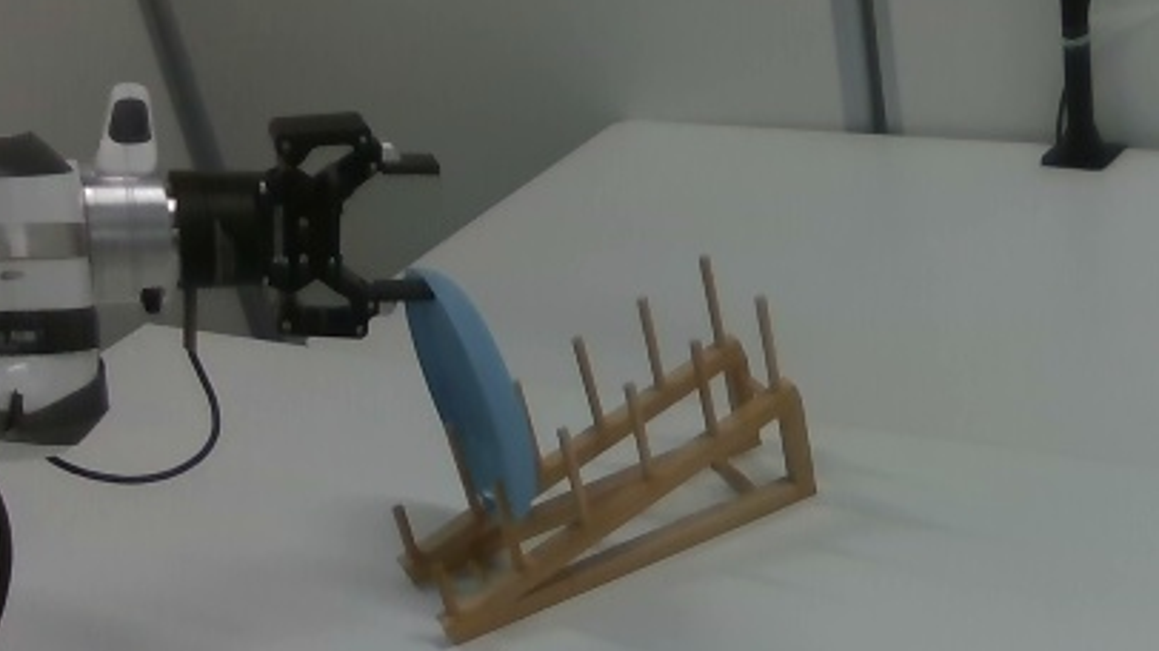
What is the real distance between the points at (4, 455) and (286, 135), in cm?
26.8
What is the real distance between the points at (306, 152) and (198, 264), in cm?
9.8
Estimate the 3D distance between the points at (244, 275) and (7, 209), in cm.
18.2
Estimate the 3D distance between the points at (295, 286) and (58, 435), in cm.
21.9
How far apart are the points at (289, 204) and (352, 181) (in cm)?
4.2
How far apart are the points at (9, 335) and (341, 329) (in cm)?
25.9
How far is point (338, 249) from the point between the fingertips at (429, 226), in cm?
6.5
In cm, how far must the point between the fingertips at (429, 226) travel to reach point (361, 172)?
6.8
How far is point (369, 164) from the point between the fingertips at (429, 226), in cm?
6.8
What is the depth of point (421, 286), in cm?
119.2
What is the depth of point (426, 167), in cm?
114.4
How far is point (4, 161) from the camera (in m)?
0.944
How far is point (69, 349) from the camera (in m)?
0.971
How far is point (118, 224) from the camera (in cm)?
105.0
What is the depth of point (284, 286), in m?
1.144
